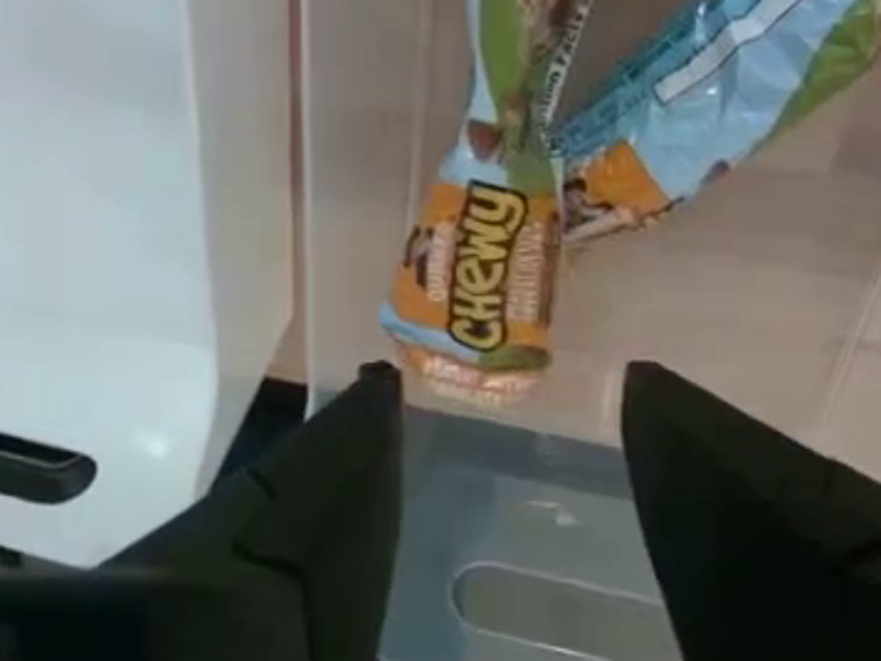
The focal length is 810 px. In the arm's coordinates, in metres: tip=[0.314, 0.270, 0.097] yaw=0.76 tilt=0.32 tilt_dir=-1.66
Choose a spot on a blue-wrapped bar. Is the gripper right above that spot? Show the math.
Blue-wrapped bar: at (783, 13)
Spot straight below the gripper: (586, 180)
Error right in the picture ≈ 0.032 m
Error up in the picture ≈ 0.035 m
Picture right, in the arm's axes = (cos(yaw), sin(yaw)) = (cos(0.76), sin(0.76)) = (0.725, 0.689)
Picture up, in the arm's axes = (-sin(yaw), cos(yaw)) = (-0.689, 0.725)
Move = error right * picture right + error up * picture up = 0.032 * (0.725, 0.689) + 0.035 * (-0.689, 0.725) = (-0.001, 0.047) m
New position = tip + move = (0.314, 0.270) + (-0.001, 0.047) = (0.313, 0.317) m
Distance to move = sqrt((-0.001)^2 + 0.047^2) = 0.047 m
Lined up (within 0.02 m)? 0.047 >= 0.02, so no
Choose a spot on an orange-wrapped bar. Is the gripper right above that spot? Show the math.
Orange-wrapped bar: at (497, 235)
Spot straight below the gripper: (586, 180)
Error right in the picture ≈ -0.014 m
Error up in the picture ≈ -0.003 m
Picture right, in the arm's axes = (cos(yaw), sin(yaw)) = (cos(0.76), sin(0.76)) = (0.725, 0.689)
Picture up, in the arm's axes = (-sin(yaw), cos(yaw)) = (-0.689, 0.725)
Move = error right * picture right + error up * picture up = -0.014 * (0.725, 0.689) + (-0.003) * (-0.689, 0.725) = (-0.008, -0.012) m
New position = tip + move = (0.314, 0.270) + (-0.008, -0.012) = (0.306, 0.258) m
Distance to move = sqrt((-0.008)^2 + (-0.012)^2) = 0.014 m
Lined up (within 0.02 m)? 0.014 < 0.02, so yes
